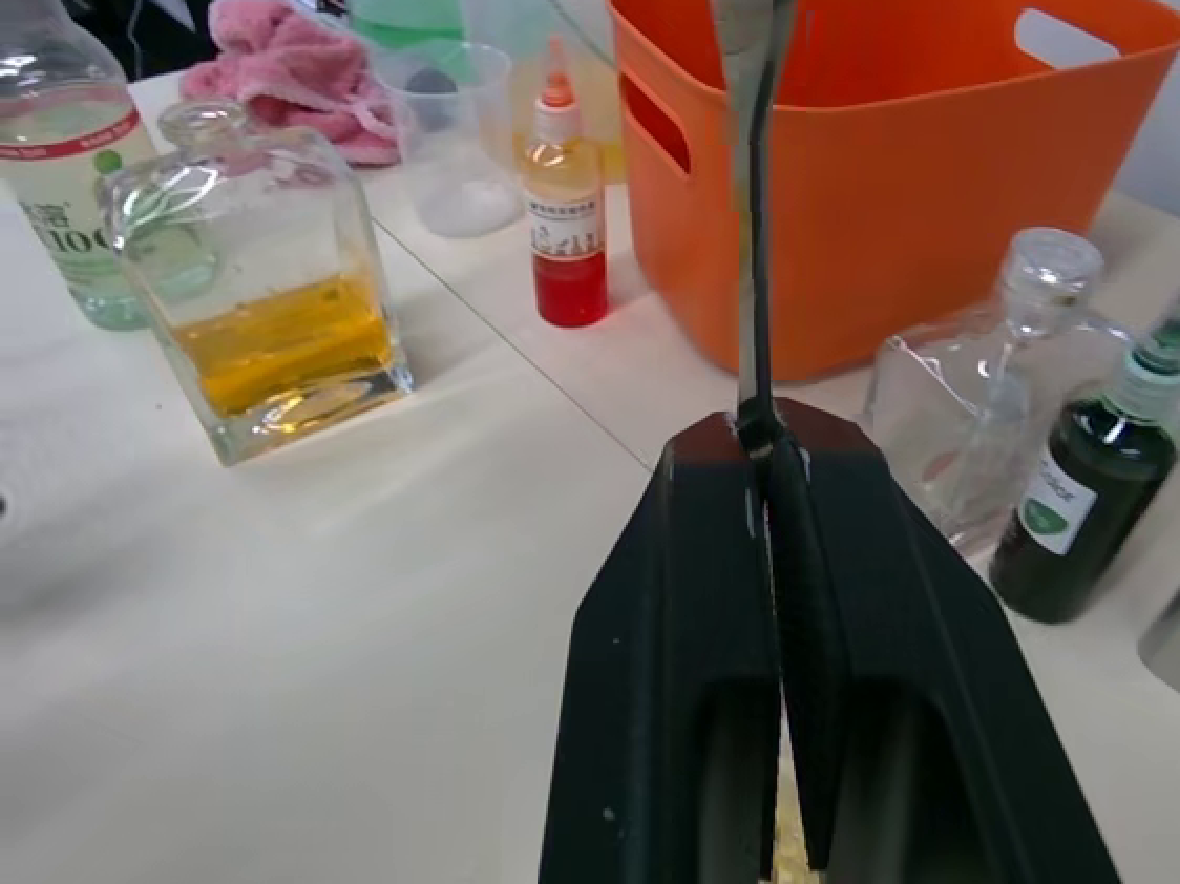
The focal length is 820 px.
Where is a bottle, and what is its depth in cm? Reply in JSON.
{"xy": [1107, 458], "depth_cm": 25.8}
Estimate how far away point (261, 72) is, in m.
0.516
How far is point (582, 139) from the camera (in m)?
0.386
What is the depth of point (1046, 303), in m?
0.275
